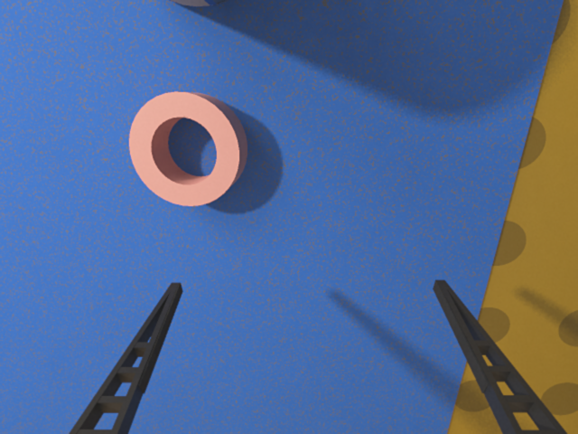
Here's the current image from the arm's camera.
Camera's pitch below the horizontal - 70°
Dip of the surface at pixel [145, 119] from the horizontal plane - 0°
